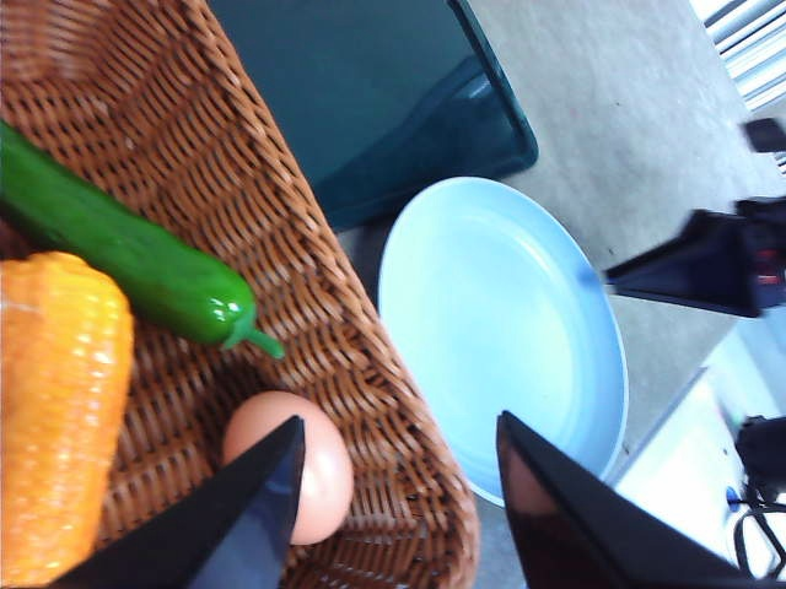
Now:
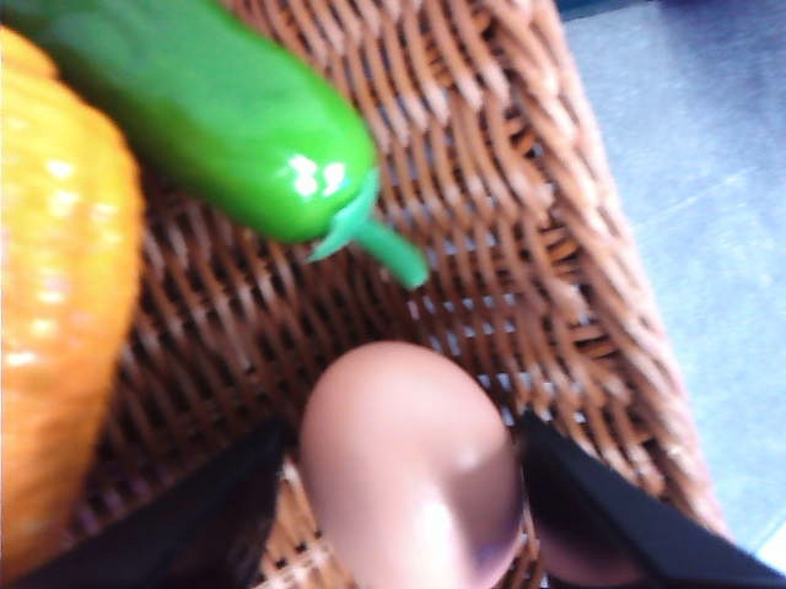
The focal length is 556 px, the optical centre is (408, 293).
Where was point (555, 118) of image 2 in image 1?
[336, 273]
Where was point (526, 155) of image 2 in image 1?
[326, 290]
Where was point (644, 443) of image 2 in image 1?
[408, 429]
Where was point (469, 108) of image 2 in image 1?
[298, 273]
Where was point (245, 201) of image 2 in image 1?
[189, 322]
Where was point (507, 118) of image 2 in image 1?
[316, 275]
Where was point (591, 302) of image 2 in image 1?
[369, 357]
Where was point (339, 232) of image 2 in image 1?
[237, 334]
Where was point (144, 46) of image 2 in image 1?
[142, 257]
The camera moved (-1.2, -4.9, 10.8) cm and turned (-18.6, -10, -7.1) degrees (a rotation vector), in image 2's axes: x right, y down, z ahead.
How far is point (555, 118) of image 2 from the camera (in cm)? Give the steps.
Same point in image 1: (336, 273)
Lens distortion: small
Without the rotation = (336, 273) rotated by (18.6, 10, 7.1) degrees = (447, 81)
Shift in x = 447 - 555 = -108 px
Pixels from centre = 447 - 408 = 39 px
Depth = (focal length × move right - pixels from centre × move ahead) / shift = (556 × (-1.2) - 39 × 10.8) / (-108) = (-667.2 - 421.2) / (-108) = -1088.4 / (-108) = 10.1 cm
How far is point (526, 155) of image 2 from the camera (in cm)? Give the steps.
Same point in image 1: (326, 290)
Lens distortion: small
Without the rotation = (326, 290) rotated by (18.6, 10, 7.1) degrees = (435, 99)
Shift in x = 435 - 526 = -91 px
Pixels from centre = 435 - 408 = 27 px
Depth = (focal length × move right - pixels from centre × move ahead) / shift = (556 × (-1.2) - 27 × 10.8) / (-91) = (-667.2 - 291.6) / (-91) = -958.8 / (-91) = 10.5 cm
